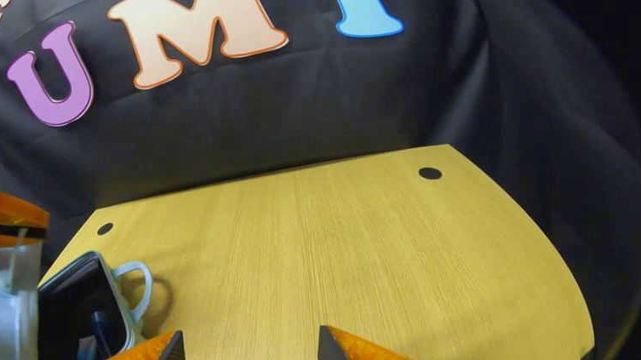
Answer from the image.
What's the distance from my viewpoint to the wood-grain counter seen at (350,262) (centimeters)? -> Measured from the camera, the wood-grain counter seen at (350,262) is 42.0 centimetres away.
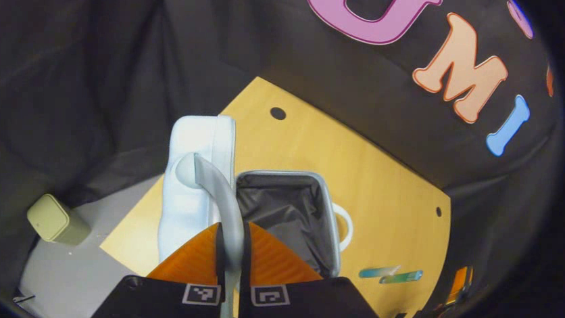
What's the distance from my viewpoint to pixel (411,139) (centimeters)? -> Measured from the camera, pixel (411,139) is 65.6 centimetres away.
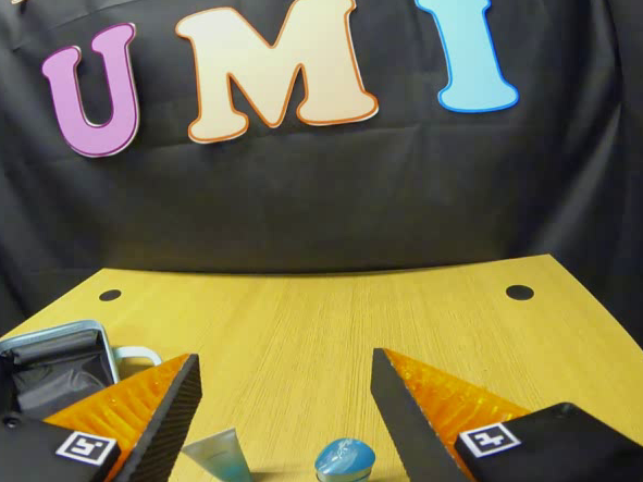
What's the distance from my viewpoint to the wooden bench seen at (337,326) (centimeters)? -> Measured from the camera, the wooden bench seen at (337,326) is 55.7 centimetres away.
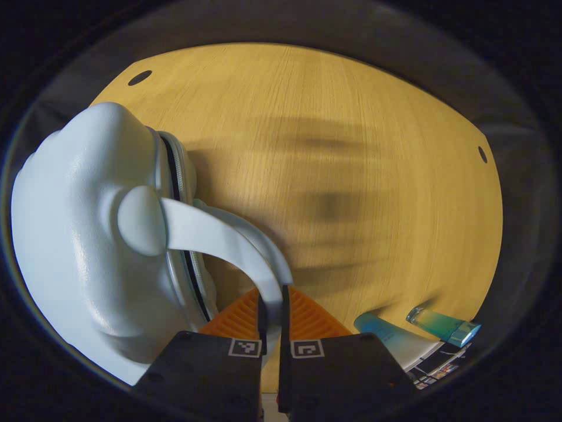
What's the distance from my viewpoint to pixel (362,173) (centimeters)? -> Measured from the camera, pixel (362,173) is 19.5 centimetres away.
